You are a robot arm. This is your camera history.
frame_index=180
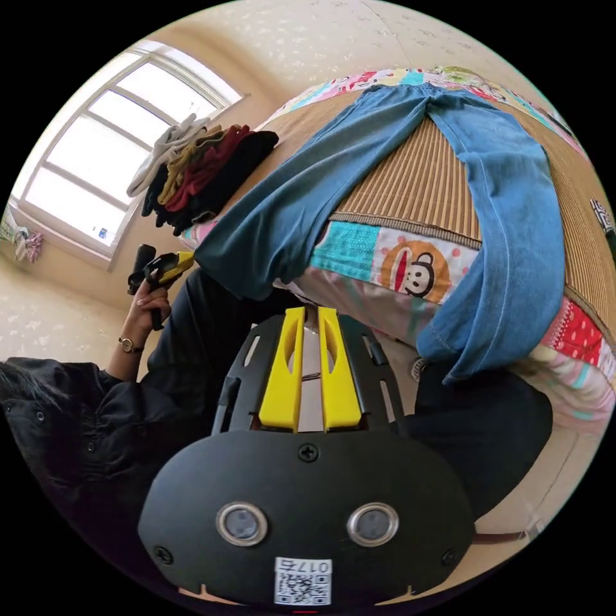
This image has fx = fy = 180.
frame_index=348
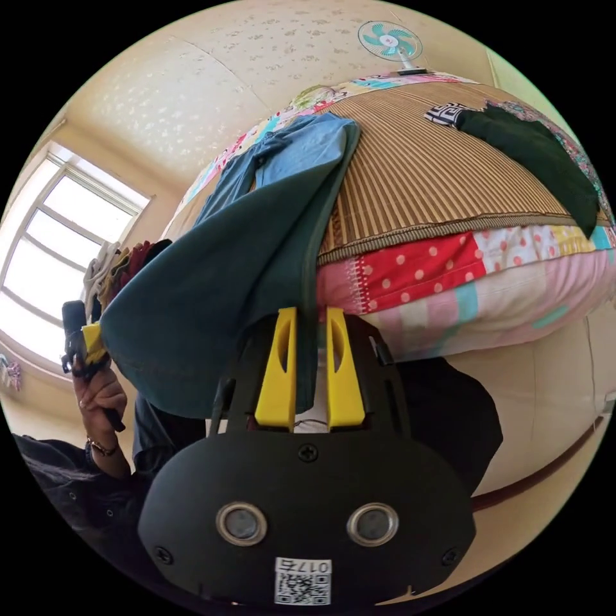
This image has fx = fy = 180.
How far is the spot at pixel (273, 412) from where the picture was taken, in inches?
approximately 2.4 inches
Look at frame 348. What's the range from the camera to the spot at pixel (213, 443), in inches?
approximately 1.7 inches
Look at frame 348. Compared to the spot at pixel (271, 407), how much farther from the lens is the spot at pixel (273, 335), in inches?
approximately 1.3 inches
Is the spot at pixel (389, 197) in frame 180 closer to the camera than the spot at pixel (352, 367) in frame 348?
no
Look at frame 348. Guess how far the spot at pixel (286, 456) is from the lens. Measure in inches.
approximately 1.7 inches
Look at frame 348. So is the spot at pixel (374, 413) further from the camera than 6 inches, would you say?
no
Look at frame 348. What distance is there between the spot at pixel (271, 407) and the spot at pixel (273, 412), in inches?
approximately 0.1 inches
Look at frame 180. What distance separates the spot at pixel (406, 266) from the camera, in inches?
approximately 6.8 inches
